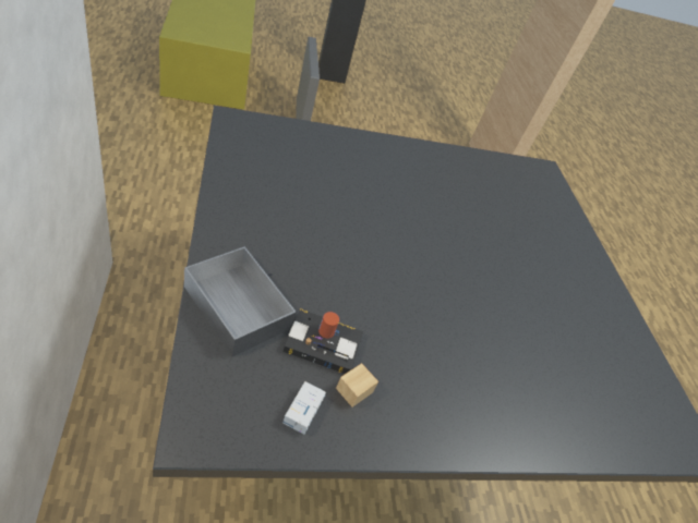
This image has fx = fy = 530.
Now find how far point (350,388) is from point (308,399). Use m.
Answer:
Approx. 0.07 m
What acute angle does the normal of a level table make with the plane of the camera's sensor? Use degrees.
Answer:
Approx. 45 deg
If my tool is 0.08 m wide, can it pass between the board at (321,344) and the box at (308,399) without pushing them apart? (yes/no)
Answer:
No
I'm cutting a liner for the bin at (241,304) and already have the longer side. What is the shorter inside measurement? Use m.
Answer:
Approx. 0.11 m
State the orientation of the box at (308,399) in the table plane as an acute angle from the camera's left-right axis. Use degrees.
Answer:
Approx. 67 deg
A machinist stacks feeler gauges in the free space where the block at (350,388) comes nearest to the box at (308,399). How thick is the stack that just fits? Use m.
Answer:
Approx. 0.03 m
